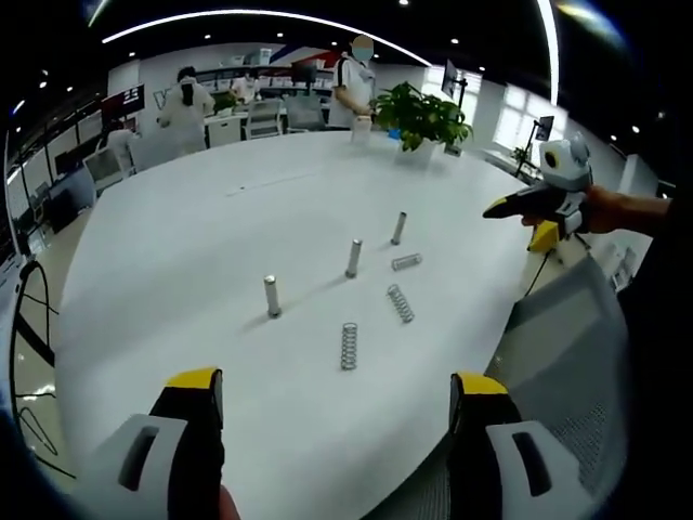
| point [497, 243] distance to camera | 0.44 m |
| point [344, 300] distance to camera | 0.28 m |
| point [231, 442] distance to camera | 0.14 m |
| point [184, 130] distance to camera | 0.88 m |
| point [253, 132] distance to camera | 2.42 m |
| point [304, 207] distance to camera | 0.44 m |
